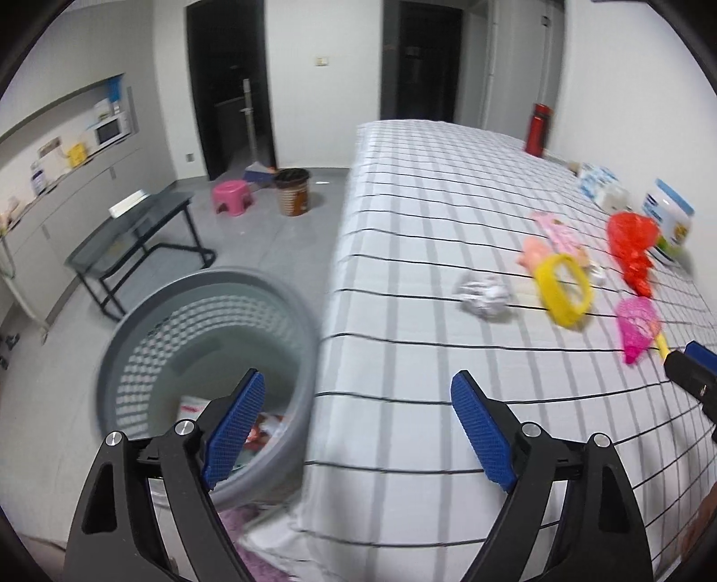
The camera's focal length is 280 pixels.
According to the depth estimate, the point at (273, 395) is 16.3in from the camera.
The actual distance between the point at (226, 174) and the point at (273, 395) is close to 111.8in.
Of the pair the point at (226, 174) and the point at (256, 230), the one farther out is the point at (226, 174).
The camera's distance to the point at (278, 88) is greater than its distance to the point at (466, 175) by 49.1in.
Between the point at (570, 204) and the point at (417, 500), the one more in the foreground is the point at (417, 500).
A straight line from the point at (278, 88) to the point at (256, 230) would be 50.7in long.
